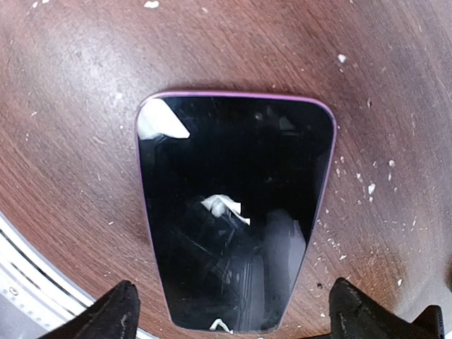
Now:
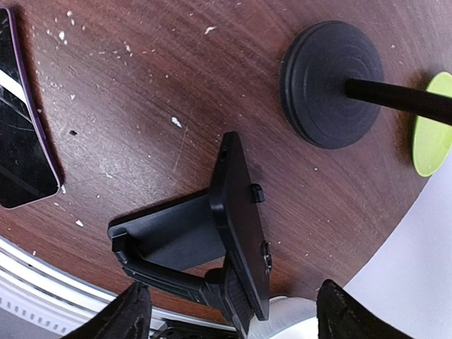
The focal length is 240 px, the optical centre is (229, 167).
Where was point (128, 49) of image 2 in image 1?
[413, 224]
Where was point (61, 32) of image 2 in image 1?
[373, 184]
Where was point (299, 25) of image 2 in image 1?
out of view
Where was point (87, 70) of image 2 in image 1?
[373, 237]
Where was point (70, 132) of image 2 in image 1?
[317, 284]
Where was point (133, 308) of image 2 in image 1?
on the gripper
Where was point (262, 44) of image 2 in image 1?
out of view
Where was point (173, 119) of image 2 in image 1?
[399, 280]
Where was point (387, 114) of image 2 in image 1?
out of view
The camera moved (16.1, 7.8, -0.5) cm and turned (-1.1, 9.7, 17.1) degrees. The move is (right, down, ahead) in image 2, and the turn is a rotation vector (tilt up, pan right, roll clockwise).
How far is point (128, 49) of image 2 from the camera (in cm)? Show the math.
Same point in image 1: (413, 224)
Lens distortion: too large to triangulate
Depth: about 13.5 cm
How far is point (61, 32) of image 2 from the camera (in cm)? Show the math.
Same point in image 1: (373, 184)
Lens distortion: too large to triangulate
Depth: about 11.4 cm
